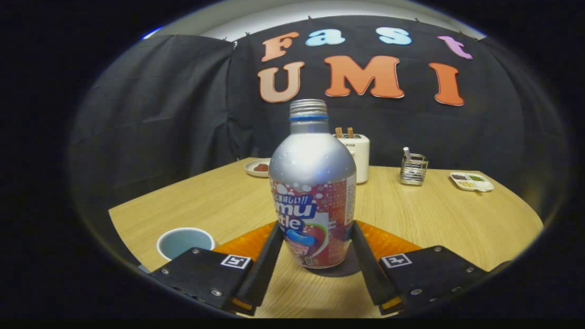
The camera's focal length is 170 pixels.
1. Please tell me the depth of the wooden table near (x=444, y=221) as seen from the camera. A rough figure will do.
0.25 m
2. I want to know how far the silver juice bottle near (x=313, y=189) is from the wooden table near (x=444, y=221). A rough figure will do.
0.38 m
3. Which is closer to the camera if you compare the white cup near (x=185, y=241) and the white toaster-like box near (x=357, y=154)?
the white cup
